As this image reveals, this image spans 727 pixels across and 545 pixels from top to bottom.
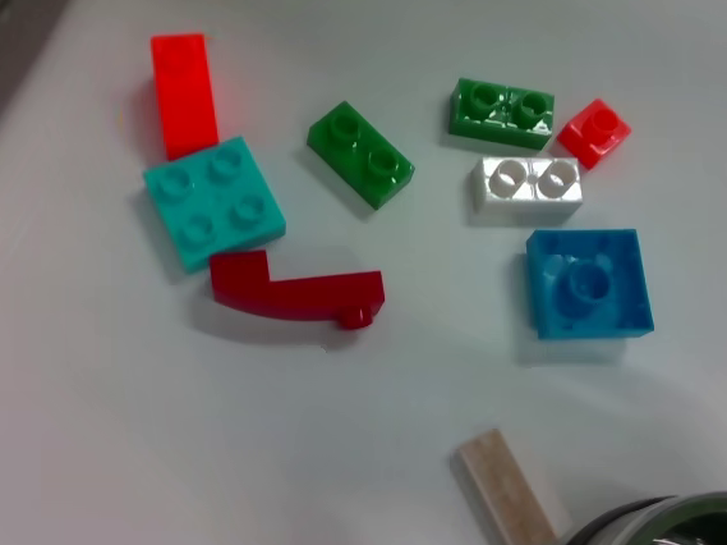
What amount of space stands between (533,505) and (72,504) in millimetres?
118

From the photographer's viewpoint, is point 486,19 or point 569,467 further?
point 486,19

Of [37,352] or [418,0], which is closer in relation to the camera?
[37,352]

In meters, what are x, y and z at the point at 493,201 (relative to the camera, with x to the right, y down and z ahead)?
(0.039, -0.021, 0.233)

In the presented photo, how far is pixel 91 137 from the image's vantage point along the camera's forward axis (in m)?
0.233

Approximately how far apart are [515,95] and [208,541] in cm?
15.8

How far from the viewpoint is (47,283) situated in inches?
8.57

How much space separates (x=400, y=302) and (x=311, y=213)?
0.038 metres

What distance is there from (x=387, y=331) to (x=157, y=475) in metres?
0.074

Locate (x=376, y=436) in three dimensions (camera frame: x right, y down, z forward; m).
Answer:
(0.004, 0.046, 0.216)

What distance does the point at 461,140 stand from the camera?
9.78 inches

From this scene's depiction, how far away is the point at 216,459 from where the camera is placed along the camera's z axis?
209 millimetres

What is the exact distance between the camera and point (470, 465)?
8.30 inches

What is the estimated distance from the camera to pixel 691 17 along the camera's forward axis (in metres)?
0.274

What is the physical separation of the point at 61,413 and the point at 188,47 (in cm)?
10.8

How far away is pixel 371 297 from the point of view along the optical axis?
0.214 meters

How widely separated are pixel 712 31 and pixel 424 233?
0.428 ft

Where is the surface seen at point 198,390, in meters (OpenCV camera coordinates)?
(-0.045, 0.032, 0.214)

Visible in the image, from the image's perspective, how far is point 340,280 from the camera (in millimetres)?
214

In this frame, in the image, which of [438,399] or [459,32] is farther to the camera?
[459,32]

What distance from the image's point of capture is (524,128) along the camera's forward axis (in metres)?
0.242
